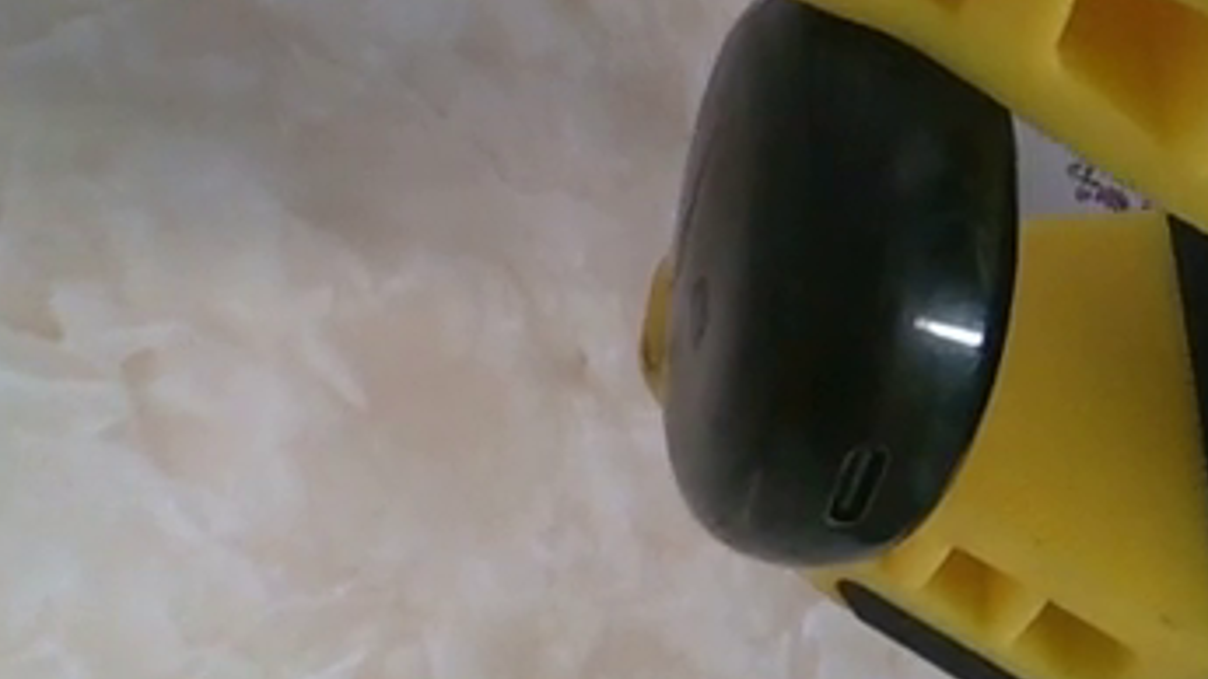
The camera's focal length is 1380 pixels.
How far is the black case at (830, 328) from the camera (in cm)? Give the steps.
True span ≈ 4.1 cm
Edge pixels: (784, 560), (889, 35)
Span in pixels = √((889 - 784)² + (560 - 35)²) = 535 px
Depth = focal length · true span / span in pixels = 1380 · 4.1 / 535 = 10.6 cm
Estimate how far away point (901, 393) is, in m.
0.10
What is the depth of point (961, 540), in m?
0.13
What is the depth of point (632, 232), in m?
0.39
